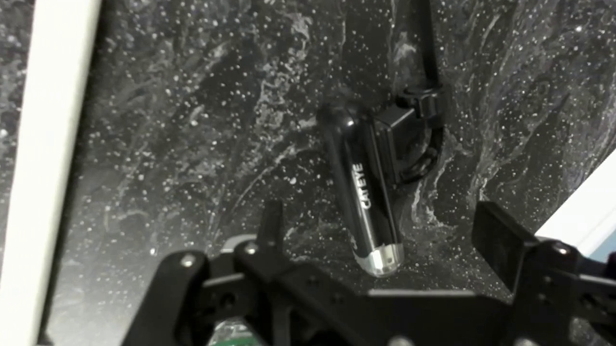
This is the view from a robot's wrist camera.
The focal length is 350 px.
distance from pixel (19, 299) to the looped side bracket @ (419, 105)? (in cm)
~21.5 centimetres
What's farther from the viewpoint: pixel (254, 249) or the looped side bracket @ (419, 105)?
the looped side bracket @ (419, 105)
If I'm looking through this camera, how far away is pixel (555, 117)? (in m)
~0.182 metres
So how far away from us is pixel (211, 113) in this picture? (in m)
~0.158 metres
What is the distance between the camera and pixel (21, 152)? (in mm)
~146 millimetres
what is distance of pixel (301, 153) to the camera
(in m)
~0.171 metres
